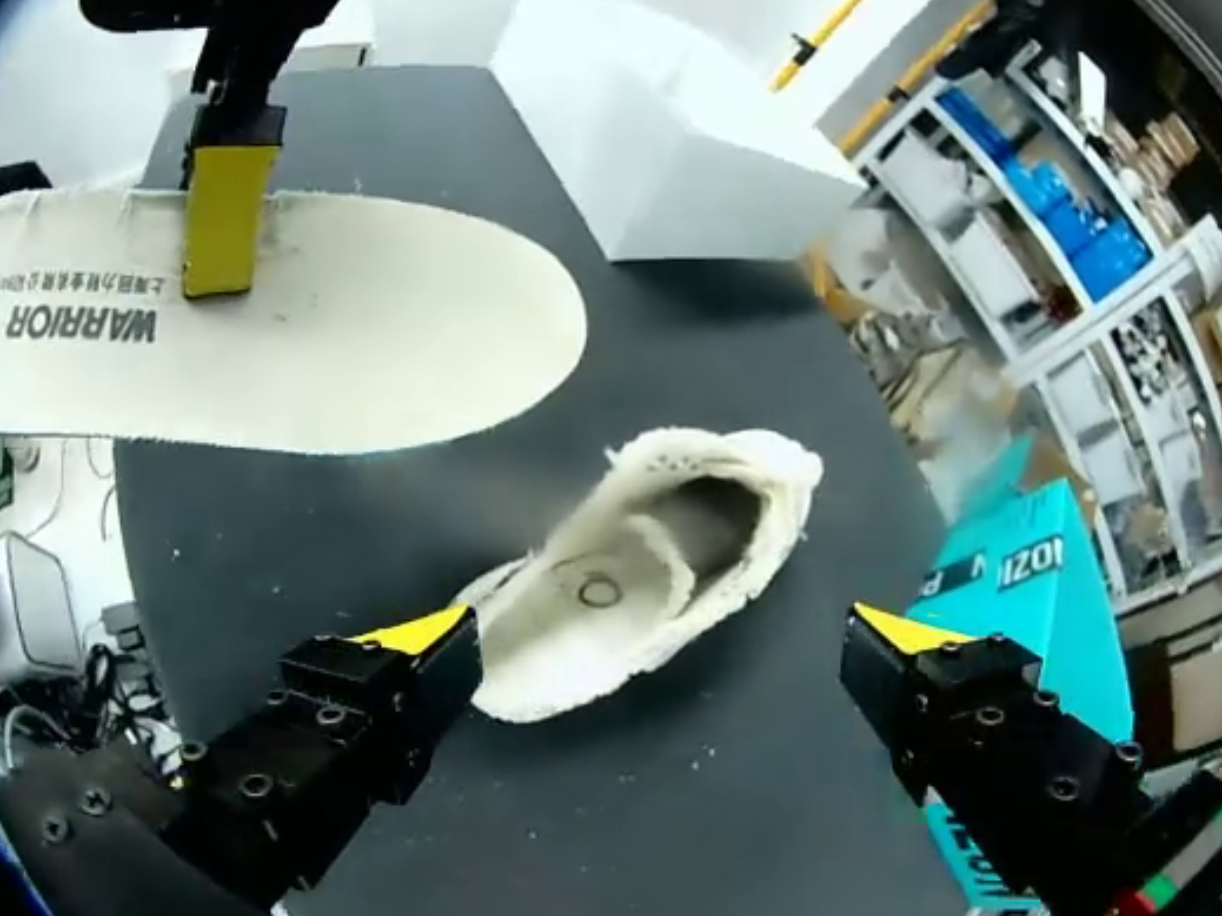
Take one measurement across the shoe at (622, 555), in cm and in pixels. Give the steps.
Physical size ≈ 7.8 cm
Endpoints: (575, 507), (699, 635)
Size in the image = √((699 − 575)² + (635 − 507)²) = 178 px
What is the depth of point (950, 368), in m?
1.581
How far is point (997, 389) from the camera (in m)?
1.656
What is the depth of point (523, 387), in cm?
16.3
